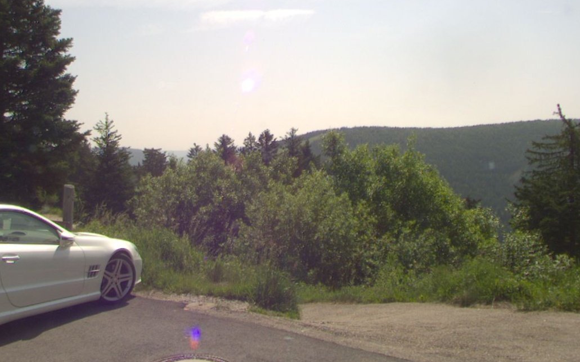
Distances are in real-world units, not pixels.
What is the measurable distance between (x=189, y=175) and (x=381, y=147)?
9403 millimetres

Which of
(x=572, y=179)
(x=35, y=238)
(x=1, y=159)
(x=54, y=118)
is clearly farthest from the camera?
(x=572, y=179)

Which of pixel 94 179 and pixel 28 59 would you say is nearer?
pixel 28 59

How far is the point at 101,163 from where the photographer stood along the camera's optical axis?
30.1 meters

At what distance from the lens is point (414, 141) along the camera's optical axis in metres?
18.0

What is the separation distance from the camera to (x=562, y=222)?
53.2 m

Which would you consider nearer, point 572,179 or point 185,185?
point 185,185

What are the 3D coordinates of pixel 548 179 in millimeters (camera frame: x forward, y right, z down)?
(57842, 24949, -174)

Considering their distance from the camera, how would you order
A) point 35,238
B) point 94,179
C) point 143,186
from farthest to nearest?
point 143,186, point 94,179, point 35,238

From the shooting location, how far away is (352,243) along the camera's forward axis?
14.0 m

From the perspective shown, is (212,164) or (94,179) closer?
(212,164)

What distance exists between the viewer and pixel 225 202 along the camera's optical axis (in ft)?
74.0

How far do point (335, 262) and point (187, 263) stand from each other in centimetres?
610

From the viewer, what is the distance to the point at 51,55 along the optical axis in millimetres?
18791

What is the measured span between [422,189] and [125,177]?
62.1 feet

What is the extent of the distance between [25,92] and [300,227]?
1016 cm

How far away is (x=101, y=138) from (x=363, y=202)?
17.3 metres

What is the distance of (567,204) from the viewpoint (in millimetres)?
52461

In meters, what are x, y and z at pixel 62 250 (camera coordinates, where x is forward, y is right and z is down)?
(5.79, -2.49, 0.74)

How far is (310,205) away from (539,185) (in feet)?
149

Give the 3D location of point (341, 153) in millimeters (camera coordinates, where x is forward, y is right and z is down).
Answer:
(18322, 1614, -874)

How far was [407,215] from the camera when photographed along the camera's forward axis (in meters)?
17.3

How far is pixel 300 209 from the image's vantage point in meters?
15.1
